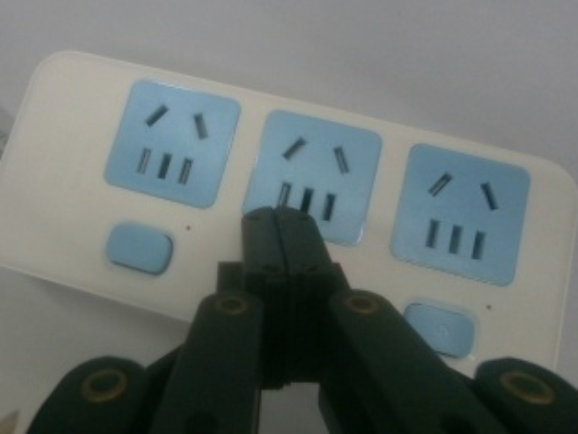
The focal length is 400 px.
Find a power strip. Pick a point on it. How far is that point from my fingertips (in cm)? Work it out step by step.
Where the fingertips would meet: at (270, 236), depth: about 11.2 cm
Power strip: at (153, 151), depth: about 11.7 cm
Forward = object depth - fingertip depth = 11.7 - 11.2 = 0.5 cm
Right of the fingertips: about -3.4 cm
Down from the fingertips: about -2.5 cm
Distance = sqrt(forward^2 + right^2 + down^2) = sqrt(0.5^2 + (-3.4)^2 + (-2.5)^2) = 4.2 cm
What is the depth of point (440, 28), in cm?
15.2
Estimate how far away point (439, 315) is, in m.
0.105
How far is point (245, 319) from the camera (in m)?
0.067
